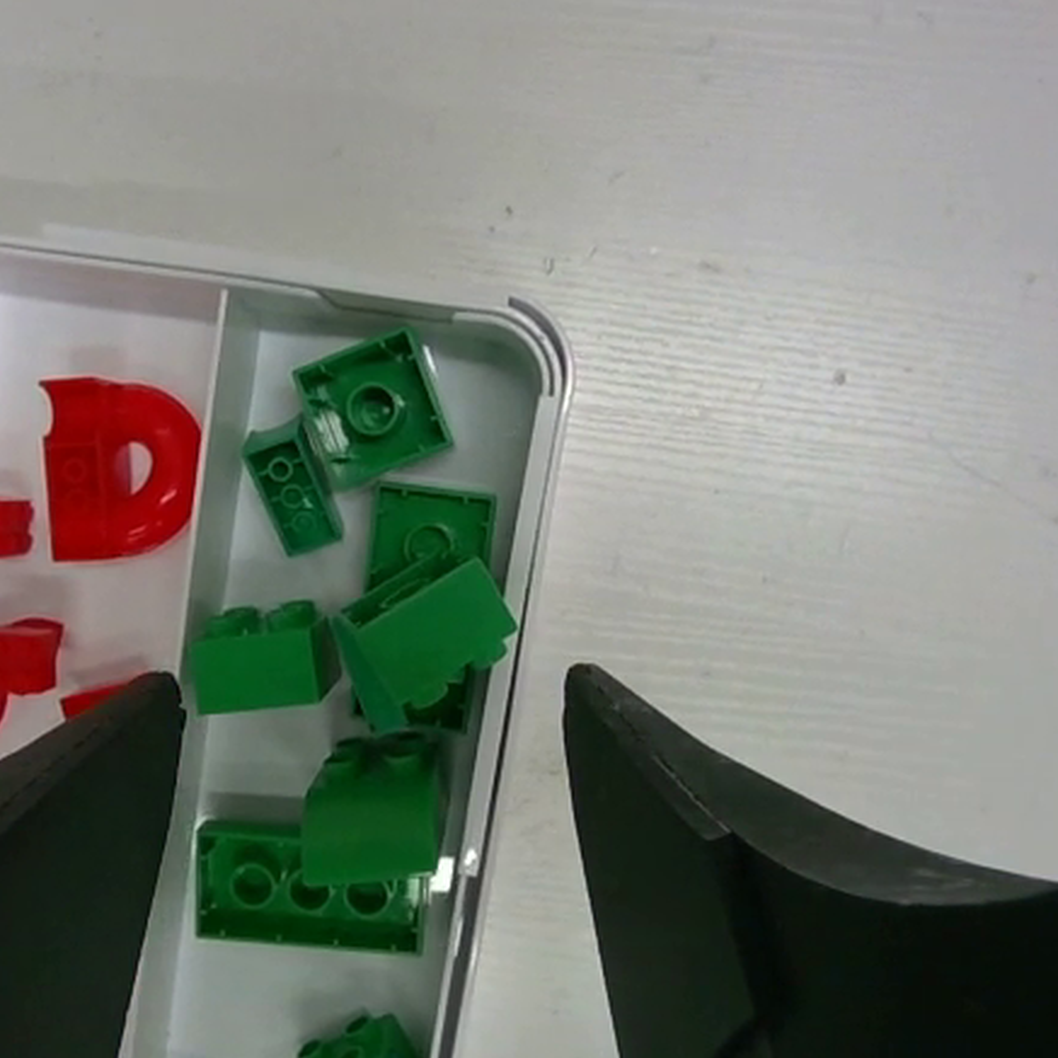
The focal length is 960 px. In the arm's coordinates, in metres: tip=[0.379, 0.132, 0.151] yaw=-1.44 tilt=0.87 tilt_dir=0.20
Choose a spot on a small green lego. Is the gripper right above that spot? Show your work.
Small green lego: pixel (376, 807)
Where the gripper would land: (402, 652)
Gap right in the image ≈ -0.009 m
Gap up in the image ≈ -0.039 m
Image right, in the arm's axes = (cos(yaw), sin(yaw)) = (cos(-1.44), sin(-1.44)) = (0.130, -0.991)
Image up, in the arm's axes = (-sin(yaw), cos(yaw)) = (0.991, 0.130)
Move = gap right × image right + gap up × image up = -0.009 × (0.130, -0.991) + (-0.039) × (0.991, 0.130) = (-0.040, 0.004) m
Goal = tip + move = (0.379, 0.132) + (-0.040, 0.004) = (0.339, 0.136) m
Distance to move = √((-0.040)² + 0.004²) = 0.040 m
Lined up (within 0.02 m)? 0.040 ≥ 0.02, so no
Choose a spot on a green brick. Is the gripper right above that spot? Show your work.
Green brick: pixel (250, 662)
Where the gripper would land: (402, 652)
Gap right in the image ≈ -0.041 m
Gap up in the image ≈ -0.005 m
Image right, in the arm's axes = (cos(yaw), sin(yaw)) = (cos(-1.44), sin(-1.44)) = (0.130, -0.991)
Image up, in the arm's axes = (-sin(yaw), cos(yaw)) = (0.991, 0.130)
Move = gap right × image right + gap up × image up = -0.041 × (0.130, -0.991) + (-0.005) × (0.991, 0.130) = (-0.010, 0.040) m
Goal = tip + move = (0.379, 0.132) + (-0.010, 0.040) = (0.369, 0.172) m
Distance to move = √((-0.010)² + 0.040²) = 0.041 m
Lined up (within 0.02 m)? 0.041 ≥ 0.02, so no
